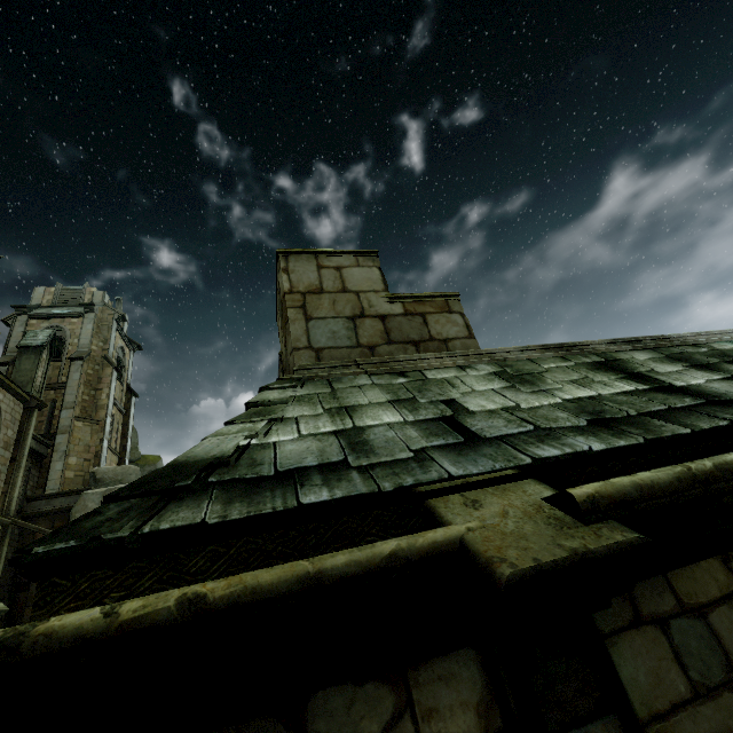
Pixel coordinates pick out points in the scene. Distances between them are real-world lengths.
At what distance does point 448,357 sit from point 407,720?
10.2ft

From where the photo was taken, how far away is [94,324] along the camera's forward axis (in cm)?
2730

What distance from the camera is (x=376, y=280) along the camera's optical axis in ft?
15.4

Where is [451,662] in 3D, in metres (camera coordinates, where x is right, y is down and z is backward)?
(0.36, 1.26, -1.56)

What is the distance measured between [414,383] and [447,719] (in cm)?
228

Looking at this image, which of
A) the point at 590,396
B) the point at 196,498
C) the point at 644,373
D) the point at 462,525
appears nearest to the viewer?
the point at 462,525

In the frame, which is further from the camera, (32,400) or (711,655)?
(32,400)

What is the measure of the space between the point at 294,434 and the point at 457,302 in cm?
310

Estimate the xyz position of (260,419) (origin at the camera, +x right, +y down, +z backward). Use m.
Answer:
(-0.76, 0.38, -2.61)

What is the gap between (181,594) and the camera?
1.30m

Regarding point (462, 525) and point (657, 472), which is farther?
point (657, 472)

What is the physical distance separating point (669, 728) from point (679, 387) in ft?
9.46

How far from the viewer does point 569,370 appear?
12.4 feet

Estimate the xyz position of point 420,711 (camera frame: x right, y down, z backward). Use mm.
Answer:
(216, 1368, -1452)

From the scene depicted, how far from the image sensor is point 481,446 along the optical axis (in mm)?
2322

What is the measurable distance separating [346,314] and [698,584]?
3523mm

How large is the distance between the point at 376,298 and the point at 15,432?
2419 centimetres

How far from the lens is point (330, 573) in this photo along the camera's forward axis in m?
1.41

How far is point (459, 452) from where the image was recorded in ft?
7.33

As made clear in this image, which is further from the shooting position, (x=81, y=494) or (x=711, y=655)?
(x=81, y=494)

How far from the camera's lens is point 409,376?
3.47m

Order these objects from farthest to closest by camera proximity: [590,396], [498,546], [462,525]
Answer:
1. [590,396]
2. [462,525]
3. [498,546]

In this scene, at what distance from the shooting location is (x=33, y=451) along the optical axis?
2097cm
